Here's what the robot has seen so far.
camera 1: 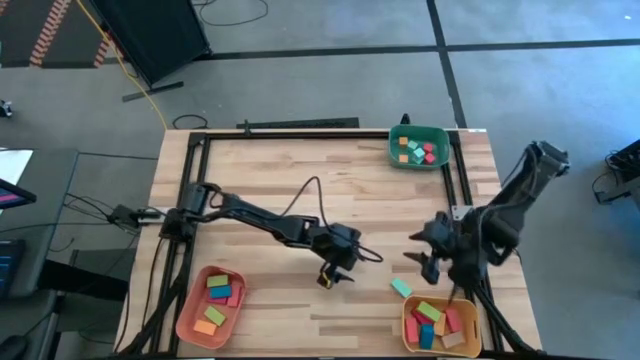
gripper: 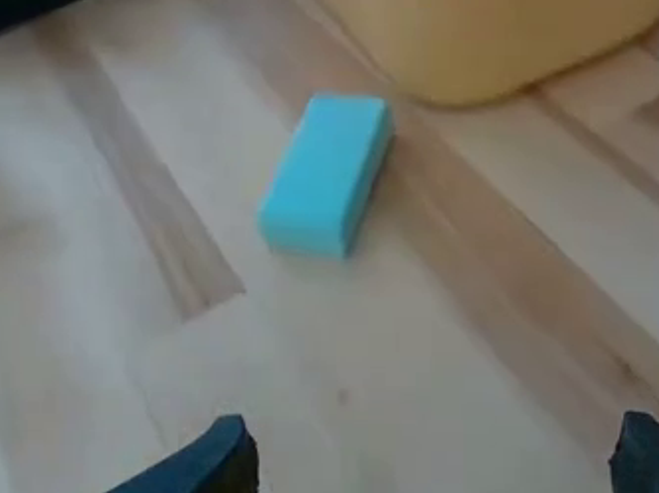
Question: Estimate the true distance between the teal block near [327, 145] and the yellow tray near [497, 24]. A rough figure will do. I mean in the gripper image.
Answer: 0.07 metres

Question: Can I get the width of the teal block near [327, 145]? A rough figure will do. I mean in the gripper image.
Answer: 0.03 metres

